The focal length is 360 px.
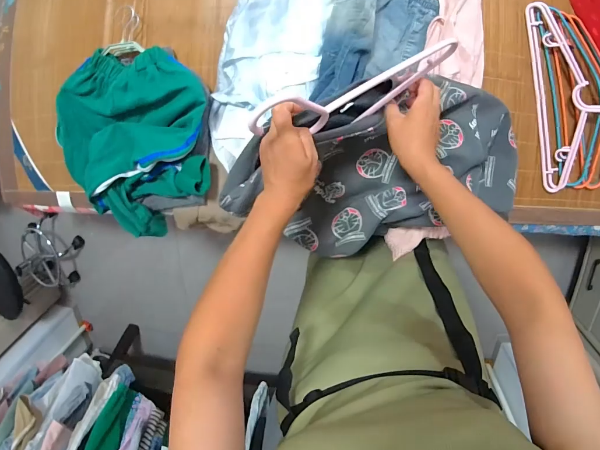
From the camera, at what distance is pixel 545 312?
10.82 inches

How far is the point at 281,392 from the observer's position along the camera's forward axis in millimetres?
417

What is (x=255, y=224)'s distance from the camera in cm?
39.5

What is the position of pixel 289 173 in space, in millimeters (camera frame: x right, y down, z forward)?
(-12, -58, 403)

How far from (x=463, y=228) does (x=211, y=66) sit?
546mm

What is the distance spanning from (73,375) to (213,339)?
1022 millimetres

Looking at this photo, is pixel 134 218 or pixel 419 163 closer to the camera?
pixel 419 163

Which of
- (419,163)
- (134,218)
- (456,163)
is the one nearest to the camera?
(419,163)

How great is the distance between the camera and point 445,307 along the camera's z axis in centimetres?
51.3

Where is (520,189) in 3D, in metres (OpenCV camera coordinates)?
(0.475, -0.074, 0.668)

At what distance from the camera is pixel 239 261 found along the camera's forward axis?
1.220 ft

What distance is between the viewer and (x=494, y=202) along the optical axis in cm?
64.3

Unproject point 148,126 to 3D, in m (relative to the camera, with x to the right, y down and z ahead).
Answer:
(-0.302, -0.187, 0.640)

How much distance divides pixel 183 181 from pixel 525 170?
0.697m

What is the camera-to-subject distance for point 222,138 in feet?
2.186

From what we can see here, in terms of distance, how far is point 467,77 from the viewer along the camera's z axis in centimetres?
55.6

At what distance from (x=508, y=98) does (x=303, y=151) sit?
48.3 centimetres

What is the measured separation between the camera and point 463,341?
1.447 feet

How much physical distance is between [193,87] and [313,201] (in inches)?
11.76

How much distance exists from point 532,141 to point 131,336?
1599mm

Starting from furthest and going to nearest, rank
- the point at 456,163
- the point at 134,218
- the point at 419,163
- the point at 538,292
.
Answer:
the point at 134,218, the point at 456,163, the point at 419,163, the point at 538,292

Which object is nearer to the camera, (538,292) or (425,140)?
(538,292)

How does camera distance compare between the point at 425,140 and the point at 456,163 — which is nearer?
the point at 425,140
